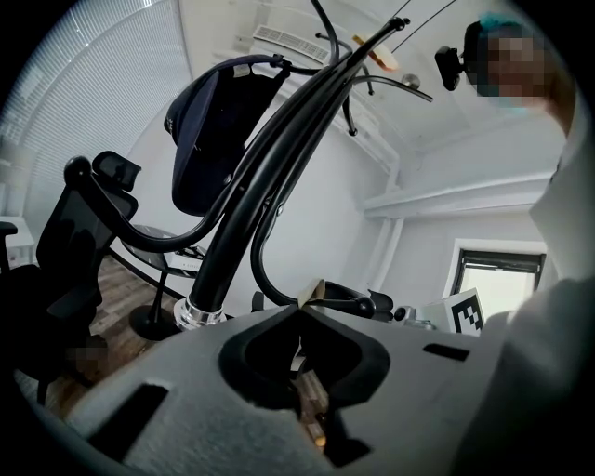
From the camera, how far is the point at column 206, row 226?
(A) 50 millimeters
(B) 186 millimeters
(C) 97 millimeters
(C) 97 millimeters
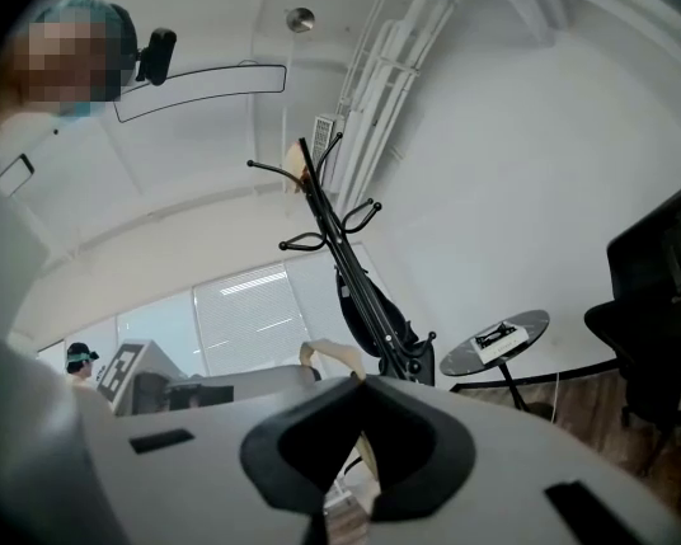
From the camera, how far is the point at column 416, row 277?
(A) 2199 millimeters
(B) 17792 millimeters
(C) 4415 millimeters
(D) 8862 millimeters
(A) 2199 millimeters
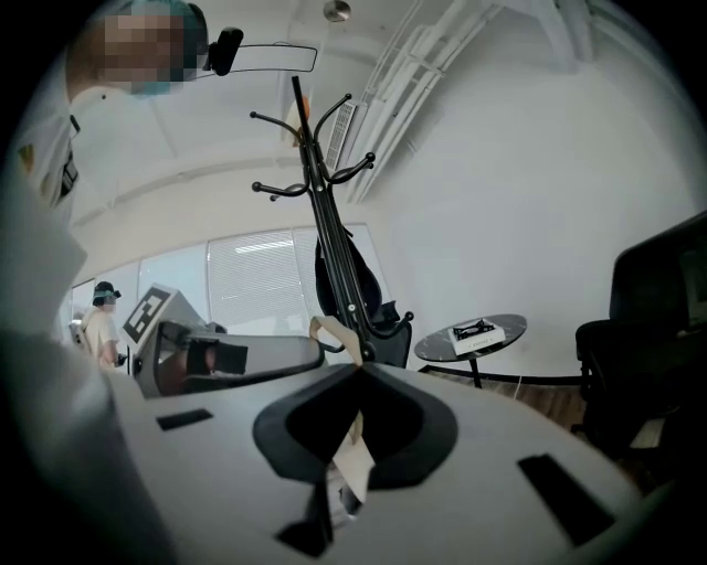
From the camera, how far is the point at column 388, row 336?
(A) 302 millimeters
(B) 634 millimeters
(A) 302 millimeters
